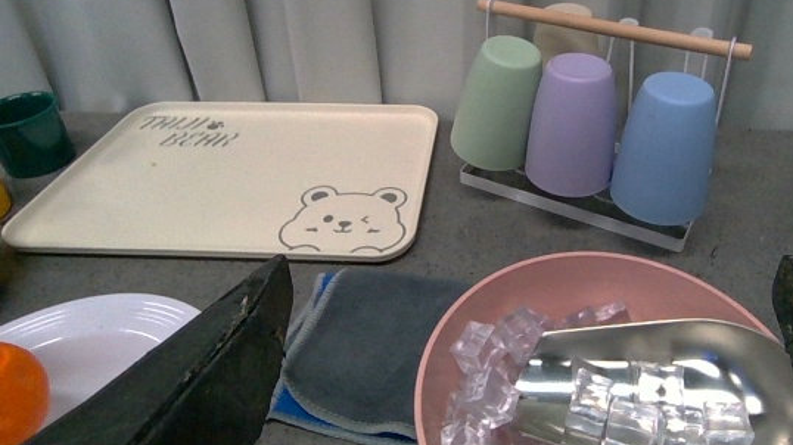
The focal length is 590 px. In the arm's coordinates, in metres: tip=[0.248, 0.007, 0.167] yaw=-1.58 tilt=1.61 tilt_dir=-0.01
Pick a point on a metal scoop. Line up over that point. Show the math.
Metal scoop: at (728, 360)
Going straight down, the gripper lands: below the image
Error right in the image: about 0.120 m
Error up in the image: about 0.137 m
Image right, in the arm's axes = (cos(yaw), sin(yaw)) = (cos(-1.58), sin(-1.58)) = (-0.009, -1.000)
Image up, in the arm's axes = (-sin(yaw), cos(yaw)) = (1.000, -0.009)
Move = error right * image right + error up * image up = 0.120 * (-0.009, -1.000) + 0.137 * (1.000, -0.009) = (0.136, -0.121) m
New position = tip + move = (0.248, 0.007) + (0.136, -0.121) = (0.384, -0.114) m
Distance to move = sqrt(0.136^2 + (-0.121)^2) = 0.182 m
Already lined up (within 0.02 m)? 0.182 >= 0.02, so no
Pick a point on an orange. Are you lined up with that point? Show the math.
Orange: at (24, 382)
Going straight down, the gripper lands: below the image
Error right in the image: about -0.283 m
Error up in the image: about 0.161 m
Image right, in the arm's axes = (cos(yaw), sin(yaw)) = (cos(-1.58), sin(-1.58)) = (-0.009, -1.000)
Image up, in the arm's axes = (-sin(yaw), cos(yaw)) = (1.000, -0.009)
Move = error right * image right + error up * image up = -0.283 * (-0.009, -1.000) + 0.161 * (1.000, -0.009) = (0.164, 0.282) m
New position = tip + move = (0.248, 0.007) + (0.164, 0.282) = (0.412, 0.289) m
Distance to move = sqrt(0.164^2 + 0.282^2) = 0.326 m
Lined up (within 0.02 m)? 0.326 >= 0.02, so no
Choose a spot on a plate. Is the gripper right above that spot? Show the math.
Plate: at (86, 341)
Going straight down, the gripper lands: below the image
Error right in the image: about -0.296 m
Error up in the image: about 0.224 m
Image right, in the arm's axes = (cos(yaw), sin(yaw)) = (cos(-1.58), sin(-1.58)) = (-0.009, -1.000)
Image up, in the arm's axes = (-sin(yaw), cos(yaw)) = (1.000, -0.009)
Move = error right * image right + error up * image up = -0.296 * (-0.009, -1.000) + 0.224 * (1.000, -0.009) = (0.227, 0.294) m
New position = tip + move = (0.248, 0.007) + (0.227, 0.294) = (0.475, 0.301) m
Distance to move = sqrt(0.227^2 + 0.294^2) = 0.371 m
Lined up (within 0.02 m)? 0.371 >= 0.02, so no
